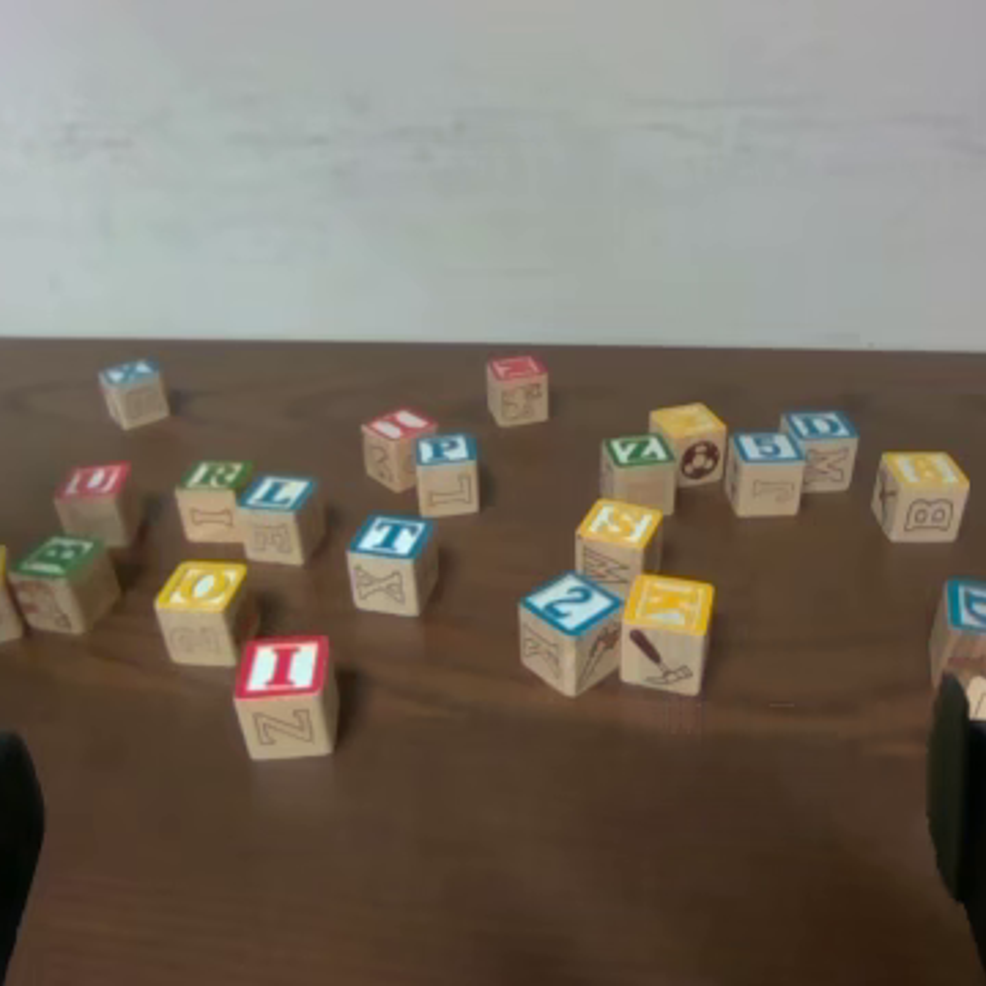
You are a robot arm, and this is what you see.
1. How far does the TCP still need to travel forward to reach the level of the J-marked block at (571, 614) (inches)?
Around 8.0 inches forward.
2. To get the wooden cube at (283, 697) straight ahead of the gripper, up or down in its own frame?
Go down.
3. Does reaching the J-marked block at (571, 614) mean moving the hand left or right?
right
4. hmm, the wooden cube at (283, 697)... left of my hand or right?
Hmm, left.
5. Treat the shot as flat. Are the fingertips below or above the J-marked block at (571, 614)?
The fingertips appear below the J-marked block at (571, 614) in the shot.
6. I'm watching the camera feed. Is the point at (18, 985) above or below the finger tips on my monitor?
The point at (18, 985) appears below the finger tips in the frame.
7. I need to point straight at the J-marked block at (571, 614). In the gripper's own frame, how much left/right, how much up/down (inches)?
It's 1.3 inches right and 4.1 inches down.
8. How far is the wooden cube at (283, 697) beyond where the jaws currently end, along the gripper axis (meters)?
About 0.169 meters along the axis.
